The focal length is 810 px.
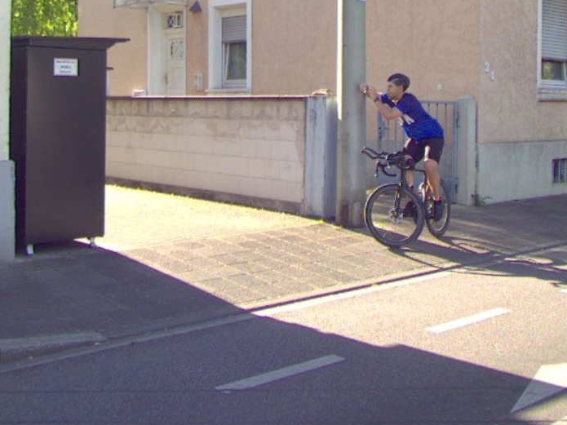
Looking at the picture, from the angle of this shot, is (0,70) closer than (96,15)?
Yes

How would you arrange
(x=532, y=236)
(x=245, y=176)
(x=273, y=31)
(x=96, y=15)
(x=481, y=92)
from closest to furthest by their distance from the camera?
(x=532, y=236), (x=245, y=176), (x=481, y=92), (x=273, y=31), (x=96, y=15)

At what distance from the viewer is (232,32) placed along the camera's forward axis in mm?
16397

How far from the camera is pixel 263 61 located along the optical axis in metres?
15.5

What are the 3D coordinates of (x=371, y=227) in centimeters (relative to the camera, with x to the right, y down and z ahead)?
(95, 15, 922)

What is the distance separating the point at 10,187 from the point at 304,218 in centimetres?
387

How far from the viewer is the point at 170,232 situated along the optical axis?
8.52 meters

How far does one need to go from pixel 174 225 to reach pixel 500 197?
19.1 feet

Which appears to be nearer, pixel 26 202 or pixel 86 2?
pixel 26 202

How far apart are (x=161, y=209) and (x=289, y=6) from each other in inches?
242

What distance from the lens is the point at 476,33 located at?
40.4 ft

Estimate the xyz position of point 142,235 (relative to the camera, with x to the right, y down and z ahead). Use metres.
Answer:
(-1.48, 0.23, 8.42)

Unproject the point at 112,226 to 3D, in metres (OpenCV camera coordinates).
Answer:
(-1.92, 0.15, 8.97)

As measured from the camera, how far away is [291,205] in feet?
34.2

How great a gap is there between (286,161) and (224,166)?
47.7 inches

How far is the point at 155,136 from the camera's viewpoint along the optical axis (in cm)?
1244

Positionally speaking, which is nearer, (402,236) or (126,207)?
(402,236)

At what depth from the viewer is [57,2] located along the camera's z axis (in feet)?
88.1

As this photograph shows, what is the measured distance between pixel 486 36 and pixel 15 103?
7607mm

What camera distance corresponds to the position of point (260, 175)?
35.5ft

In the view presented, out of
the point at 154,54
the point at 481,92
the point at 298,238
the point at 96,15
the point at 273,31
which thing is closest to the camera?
the point at 298,238

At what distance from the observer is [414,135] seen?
9.53 meters

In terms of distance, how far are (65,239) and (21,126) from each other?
4.18 feet
